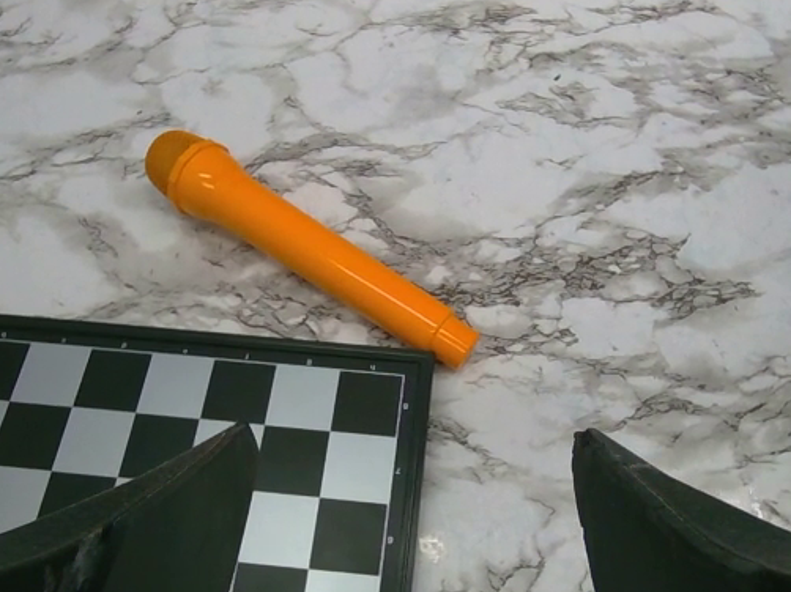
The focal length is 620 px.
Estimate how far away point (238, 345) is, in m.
0.347
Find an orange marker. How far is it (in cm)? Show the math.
Position in the image: (301, 247)
Edges: (151, 142), (462, 364)
Size in pixels = √((462 − 151)² + (364 − 142)²) = 382 px
True size ≈ 23.2 cm
Distance = focal length × true size ÷ size in pixels = 620 × 23.2 ÷ 382 = 37.7 cm
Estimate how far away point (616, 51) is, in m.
0.461
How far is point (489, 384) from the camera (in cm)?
36.2
